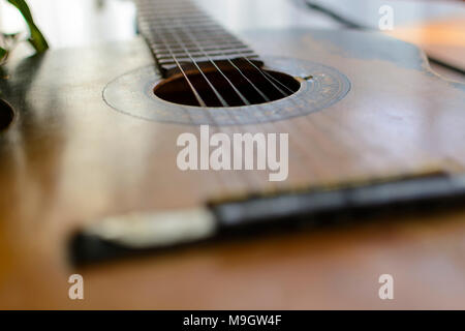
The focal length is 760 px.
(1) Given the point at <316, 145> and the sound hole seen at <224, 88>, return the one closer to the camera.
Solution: I'd say the point at <316, 145>.
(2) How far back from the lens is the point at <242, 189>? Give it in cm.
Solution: 30.6 cm from the camera.
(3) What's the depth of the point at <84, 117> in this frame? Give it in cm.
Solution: It's roughly 37.3 cm from the lens.
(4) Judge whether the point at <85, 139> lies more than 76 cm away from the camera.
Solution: No
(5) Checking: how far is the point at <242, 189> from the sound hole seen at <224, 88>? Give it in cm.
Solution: Roughly 15.3 cm.
